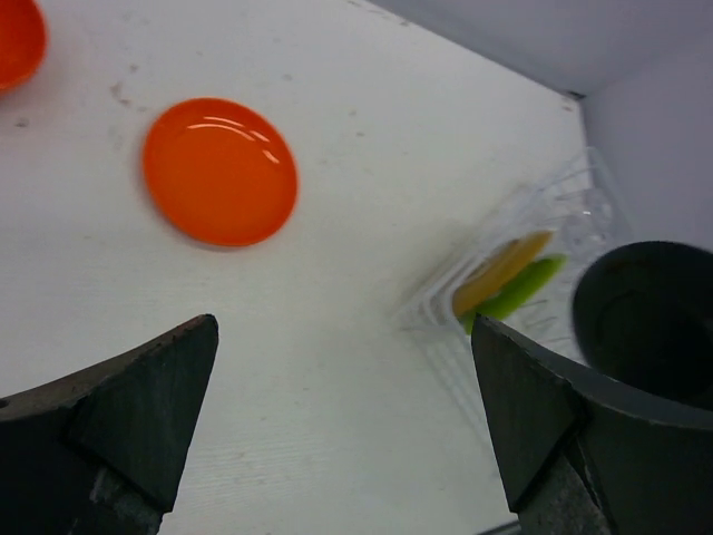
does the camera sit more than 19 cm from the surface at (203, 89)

Yep.

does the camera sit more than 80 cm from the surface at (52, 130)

Nope.

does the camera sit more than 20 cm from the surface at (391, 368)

Yep.

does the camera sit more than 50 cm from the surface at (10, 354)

Nope.

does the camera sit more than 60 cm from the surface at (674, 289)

Nope.

